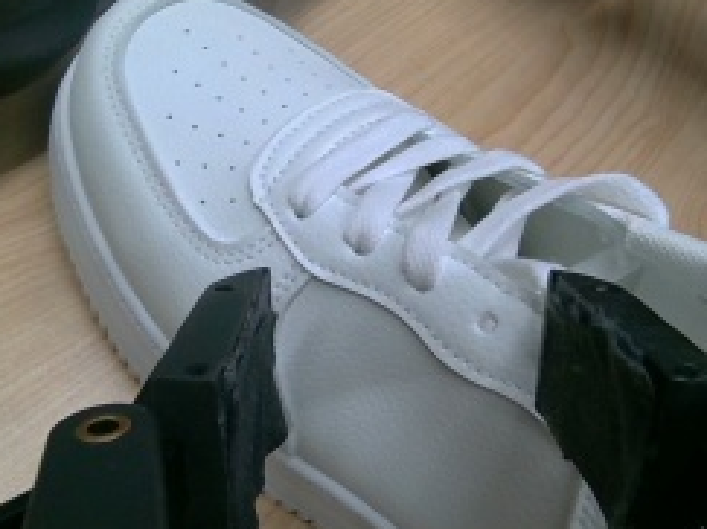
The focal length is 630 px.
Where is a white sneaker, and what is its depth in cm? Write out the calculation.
Position in the image: (240, 161)
Edges: (319, 523), (487, 155)
Size in pixels = sqrt((487 - 319)^2 + (523 - 155)^2) = 405 px
Real size: about 10.2 cm
Depth = focal length * real size / size in pixels = 630 * 10.2 / 405 = 15.9 cm
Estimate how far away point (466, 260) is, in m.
0.12
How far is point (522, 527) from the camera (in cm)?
11.6
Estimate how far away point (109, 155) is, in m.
0.16
